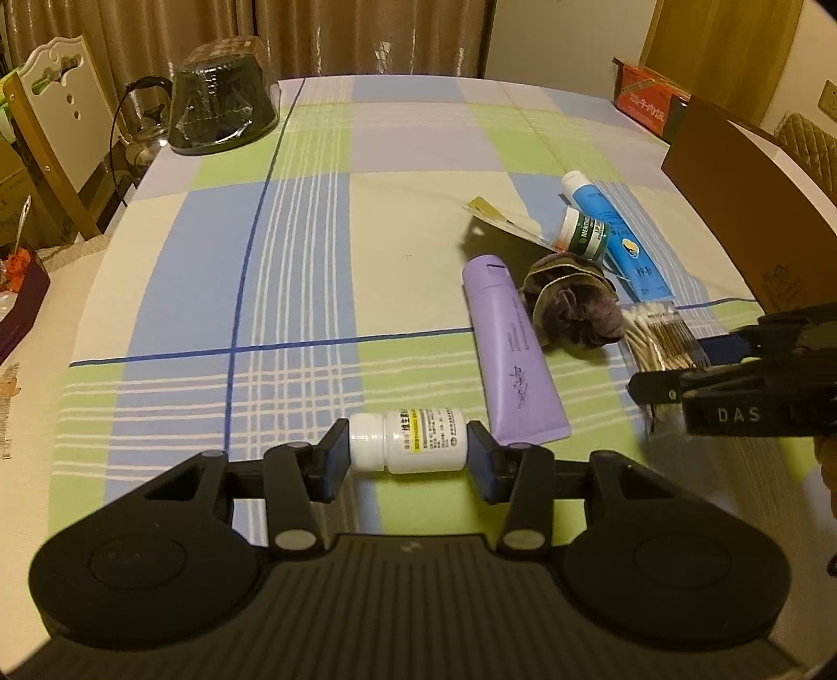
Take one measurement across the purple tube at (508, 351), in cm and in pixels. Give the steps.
Real size ≈ 3.3 cm
Edge pixels: (479, 363), (537, 341)
Size in the image = sqrt((537 - 479)^2 + (363 - 341)^2) = 62 px
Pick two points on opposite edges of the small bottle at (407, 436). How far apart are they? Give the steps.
Real size ≈ 2.5 cm
Edge pixels: (407, 408), (408, 473)
Size in the image = sqrt((408 - 407)^2 + (473 - 408)^2) = 65 px
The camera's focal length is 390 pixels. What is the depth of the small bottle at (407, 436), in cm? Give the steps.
Distance from the camera = focal length * real size / size in the image = 390 * 2.5 / 65 = 15.0 cm
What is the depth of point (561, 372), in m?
0.21
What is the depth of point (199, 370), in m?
0.19
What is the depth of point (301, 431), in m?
0.18
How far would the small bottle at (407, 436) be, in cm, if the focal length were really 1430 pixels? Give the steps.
Distance from the camera = focal length * real size / size in the image = 1430 * 2.5 / 65 = 55.0 cm
